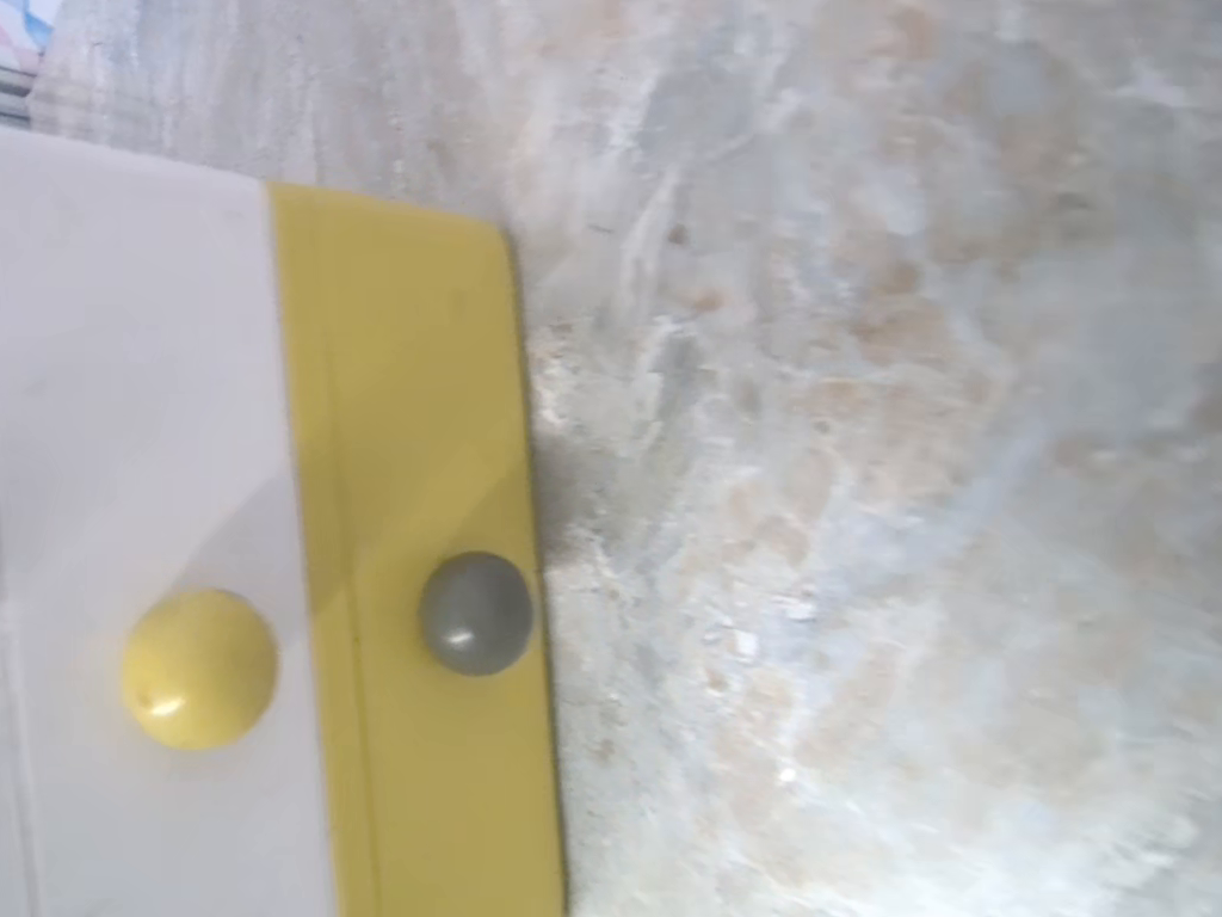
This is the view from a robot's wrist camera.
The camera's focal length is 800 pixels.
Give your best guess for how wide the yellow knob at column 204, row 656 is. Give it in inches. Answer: Approx. 1.1 in
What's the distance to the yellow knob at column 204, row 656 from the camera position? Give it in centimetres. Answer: Approx. 15.4 cm
